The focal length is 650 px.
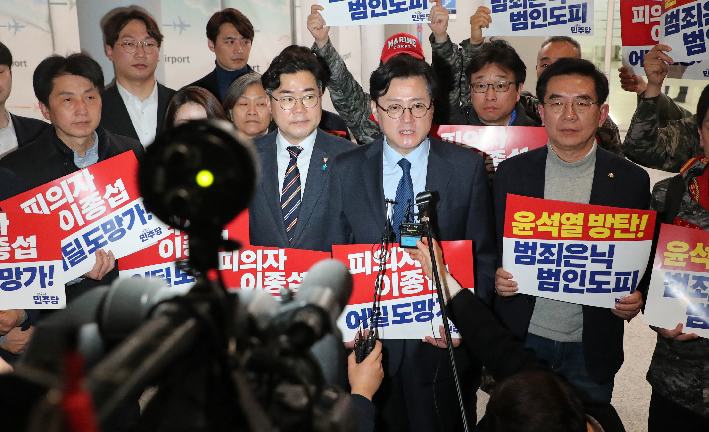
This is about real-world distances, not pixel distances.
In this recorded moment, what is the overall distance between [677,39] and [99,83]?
295 centimetres

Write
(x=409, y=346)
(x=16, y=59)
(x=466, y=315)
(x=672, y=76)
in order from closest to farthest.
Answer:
(x=466, y=315) < (x=409, y=346) < (x=672, y=76) < (x=16, y=59)

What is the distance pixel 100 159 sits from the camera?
294 centimetres

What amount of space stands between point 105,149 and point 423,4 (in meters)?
2.04

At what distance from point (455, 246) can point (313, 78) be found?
3.29 feet

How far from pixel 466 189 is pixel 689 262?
837 mm

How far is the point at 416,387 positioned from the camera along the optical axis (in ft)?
8.23

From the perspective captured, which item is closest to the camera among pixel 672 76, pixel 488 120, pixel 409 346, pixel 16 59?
pixel 409 346

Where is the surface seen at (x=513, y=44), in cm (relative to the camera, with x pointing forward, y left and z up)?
(1072, -268, 288)

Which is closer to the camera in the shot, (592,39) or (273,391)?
(273,391)

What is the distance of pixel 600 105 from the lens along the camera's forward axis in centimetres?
252

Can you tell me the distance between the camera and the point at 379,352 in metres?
1.89

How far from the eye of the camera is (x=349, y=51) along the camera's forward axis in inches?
356

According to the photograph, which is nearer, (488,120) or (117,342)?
(117,342)

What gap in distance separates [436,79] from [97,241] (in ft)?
4.99

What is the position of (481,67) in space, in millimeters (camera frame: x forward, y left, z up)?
(3398, -674, 788)

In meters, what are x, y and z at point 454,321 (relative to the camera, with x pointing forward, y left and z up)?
(2.19, -0.34, -0.36)

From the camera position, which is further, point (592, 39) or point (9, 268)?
point (592, 39)

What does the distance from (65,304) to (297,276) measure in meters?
0.88

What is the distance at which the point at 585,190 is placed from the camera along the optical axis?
2.51 m

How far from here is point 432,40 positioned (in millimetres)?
3955

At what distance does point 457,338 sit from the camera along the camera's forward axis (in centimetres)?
241

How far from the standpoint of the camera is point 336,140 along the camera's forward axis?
2.87 metres
